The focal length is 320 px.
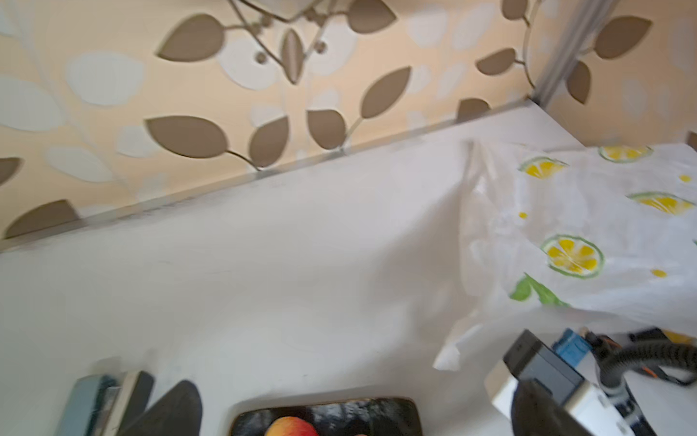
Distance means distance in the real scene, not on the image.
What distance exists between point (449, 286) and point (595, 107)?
54.4 centimetres

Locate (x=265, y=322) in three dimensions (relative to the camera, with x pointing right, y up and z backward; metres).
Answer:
(-0.106, -0.125, -0.419)

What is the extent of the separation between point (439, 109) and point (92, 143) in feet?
1.941

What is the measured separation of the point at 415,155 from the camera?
24.09 inches

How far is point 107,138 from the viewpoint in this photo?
447 mm

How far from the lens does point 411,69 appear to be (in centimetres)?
56.8

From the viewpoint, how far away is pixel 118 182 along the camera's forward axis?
0.499 meters

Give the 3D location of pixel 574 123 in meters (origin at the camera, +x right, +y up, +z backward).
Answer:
(0.522, 0.205, -0.726)

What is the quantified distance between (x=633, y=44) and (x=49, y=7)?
2.877 ft

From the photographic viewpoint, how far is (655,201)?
15.31 inches

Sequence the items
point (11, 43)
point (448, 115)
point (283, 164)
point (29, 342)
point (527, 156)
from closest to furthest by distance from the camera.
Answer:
point (11, 43) < point (29, 342) < point (527, 156) < point (283, 164) < point (448, 115)

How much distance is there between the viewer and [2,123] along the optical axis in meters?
0.388

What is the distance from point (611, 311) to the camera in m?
0.331

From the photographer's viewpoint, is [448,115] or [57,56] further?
[448,115]

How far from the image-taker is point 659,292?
32.8cm

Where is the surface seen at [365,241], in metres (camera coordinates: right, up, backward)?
(0.027, -0.034, -0.495)

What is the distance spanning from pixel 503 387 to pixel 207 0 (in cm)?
45.9

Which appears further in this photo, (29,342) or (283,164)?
(283,164)

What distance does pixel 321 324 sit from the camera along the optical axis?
1.381 feet

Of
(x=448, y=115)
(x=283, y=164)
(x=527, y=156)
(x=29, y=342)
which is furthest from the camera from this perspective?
(x=448, y=115)

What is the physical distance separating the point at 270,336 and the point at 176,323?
12.0 cm

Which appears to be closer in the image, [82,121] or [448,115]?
[82,121]

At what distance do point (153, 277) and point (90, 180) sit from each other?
16.9cm
